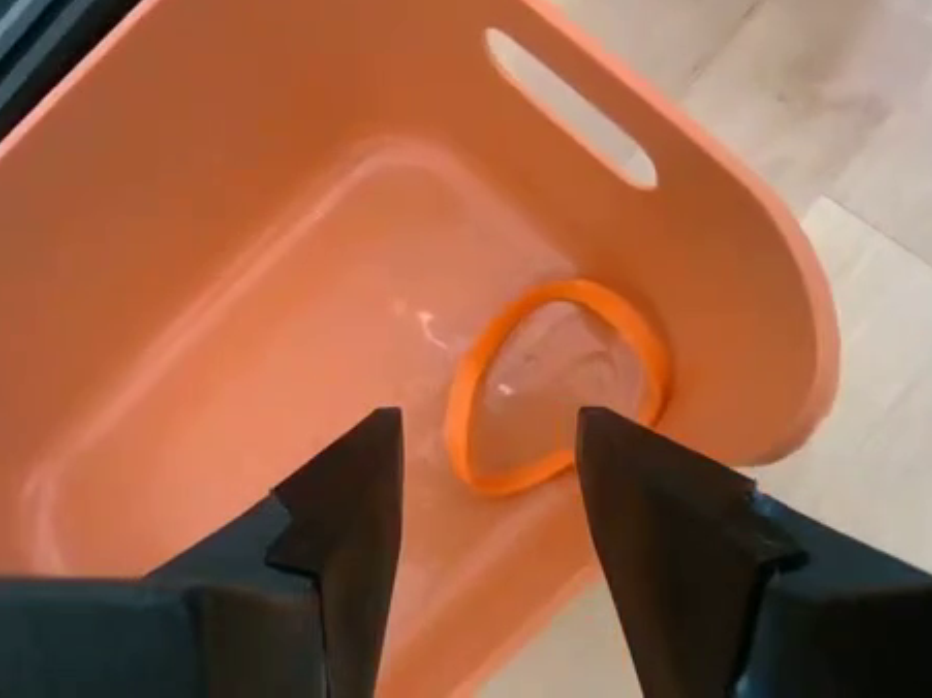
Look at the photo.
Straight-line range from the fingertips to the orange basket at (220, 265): 12.2 cm.
